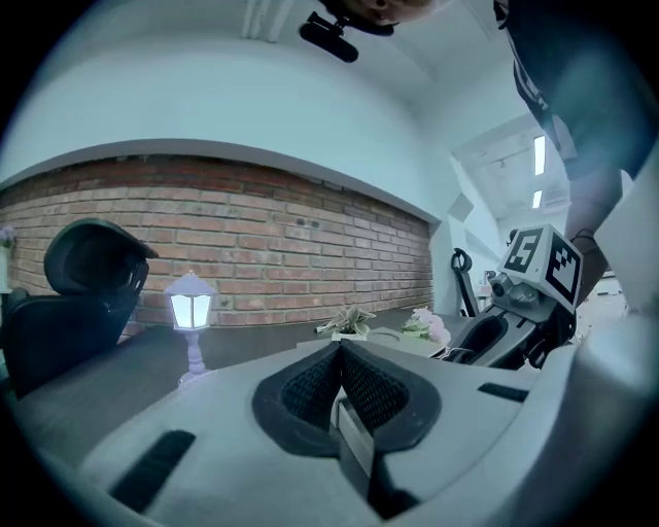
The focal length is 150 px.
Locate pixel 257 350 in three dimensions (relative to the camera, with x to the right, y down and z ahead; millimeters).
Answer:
(-194, 224, 345)

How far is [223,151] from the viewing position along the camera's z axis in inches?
17.86

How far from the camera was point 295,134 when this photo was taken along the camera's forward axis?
1.823 ft

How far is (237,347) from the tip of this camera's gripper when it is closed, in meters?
0.394

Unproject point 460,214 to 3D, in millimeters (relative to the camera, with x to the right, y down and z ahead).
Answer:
(1153, -444, 1151)

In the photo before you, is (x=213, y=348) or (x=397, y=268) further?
(x=397, y=268)

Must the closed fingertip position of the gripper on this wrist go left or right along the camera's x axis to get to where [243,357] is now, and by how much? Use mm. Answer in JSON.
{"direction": "left", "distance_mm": 218}

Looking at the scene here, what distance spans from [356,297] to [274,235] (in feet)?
1.622

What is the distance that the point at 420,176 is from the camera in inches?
41.69

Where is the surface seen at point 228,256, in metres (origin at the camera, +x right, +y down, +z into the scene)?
(-0.396, -0.024, 0.517)

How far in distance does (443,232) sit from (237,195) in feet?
4.644

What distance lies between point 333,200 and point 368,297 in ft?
1.803

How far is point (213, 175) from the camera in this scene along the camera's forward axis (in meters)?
0.499

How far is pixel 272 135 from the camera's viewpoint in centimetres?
50.4

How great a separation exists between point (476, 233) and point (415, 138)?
58.20 inches

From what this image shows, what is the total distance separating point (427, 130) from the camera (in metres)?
1.219

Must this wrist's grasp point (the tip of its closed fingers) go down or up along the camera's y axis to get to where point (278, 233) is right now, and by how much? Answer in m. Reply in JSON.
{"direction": "up", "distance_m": 0.179}

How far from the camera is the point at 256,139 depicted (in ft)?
1.549

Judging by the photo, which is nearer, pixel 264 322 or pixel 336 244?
pixel 264 322

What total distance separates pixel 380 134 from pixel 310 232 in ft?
2.902

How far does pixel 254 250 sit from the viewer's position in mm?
568

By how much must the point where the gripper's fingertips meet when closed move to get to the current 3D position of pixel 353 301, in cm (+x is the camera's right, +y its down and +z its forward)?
(9.2, 13.7, 65.5)

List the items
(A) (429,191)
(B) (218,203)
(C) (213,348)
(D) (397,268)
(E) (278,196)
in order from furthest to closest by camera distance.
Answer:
1. (A) (429,191)
2. (D) (397,268)
3. (E) (278,196)
4. (B) (218,203)
5. (C) (213,348)

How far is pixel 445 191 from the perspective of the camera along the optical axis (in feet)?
3.494

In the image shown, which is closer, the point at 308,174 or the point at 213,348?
the point at 213,348

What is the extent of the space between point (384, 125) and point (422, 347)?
141.5 centimetres

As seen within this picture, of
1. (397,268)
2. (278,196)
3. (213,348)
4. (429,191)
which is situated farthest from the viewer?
(429,191)
